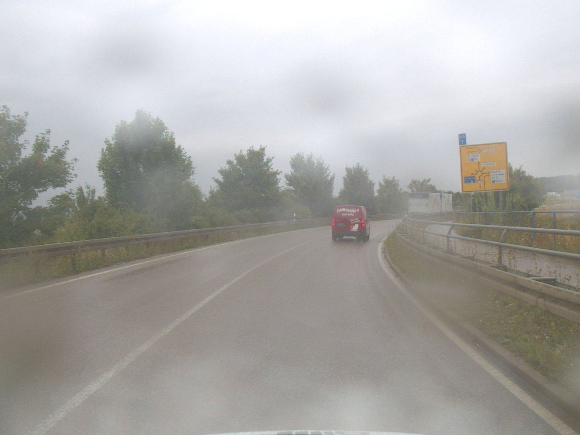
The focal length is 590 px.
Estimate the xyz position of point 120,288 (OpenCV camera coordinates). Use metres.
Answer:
(-3.47, 1.37, 12.03)

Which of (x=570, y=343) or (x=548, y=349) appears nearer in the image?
(x=570, y=343)

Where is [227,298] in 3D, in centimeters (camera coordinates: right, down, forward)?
(-112, 139, 1053)

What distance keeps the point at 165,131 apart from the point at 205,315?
25001 millimetres

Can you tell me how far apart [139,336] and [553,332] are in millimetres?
4852

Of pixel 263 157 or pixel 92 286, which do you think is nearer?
pixel 92 286

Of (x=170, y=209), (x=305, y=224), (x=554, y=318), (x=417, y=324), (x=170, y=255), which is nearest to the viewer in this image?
(x=554, y=318)

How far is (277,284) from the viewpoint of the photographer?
12.7 meters

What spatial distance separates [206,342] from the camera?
6980 mm

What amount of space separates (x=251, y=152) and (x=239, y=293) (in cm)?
4104

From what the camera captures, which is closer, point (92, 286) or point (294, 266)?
point (92, 286)

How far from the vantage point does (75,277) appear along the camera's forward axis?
13.7m

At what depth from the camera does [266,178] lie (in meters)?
49.5

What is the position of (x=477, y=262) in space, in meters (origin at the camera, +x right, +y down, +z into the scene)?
(3.63, 0.84, 11.35)

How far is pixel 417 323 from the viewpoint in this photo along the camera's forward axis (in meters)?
8.28

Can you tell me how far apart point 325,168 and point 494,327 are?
2419 inches

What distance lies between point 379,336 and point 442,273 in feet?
18.6

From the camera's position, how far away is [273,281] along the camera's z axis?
13328 mm

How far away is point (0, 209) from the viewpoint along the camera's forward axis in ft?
55.0

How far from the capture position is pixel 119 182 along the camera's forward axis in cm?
3112

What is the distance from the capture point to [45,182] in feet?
62.1

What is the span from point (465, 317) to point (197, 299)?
15.5 feet

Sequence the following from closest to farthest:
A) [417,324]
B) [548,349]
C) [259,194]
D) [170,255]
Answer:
[548,349] < [417,324] < [170,255] < [259,194]
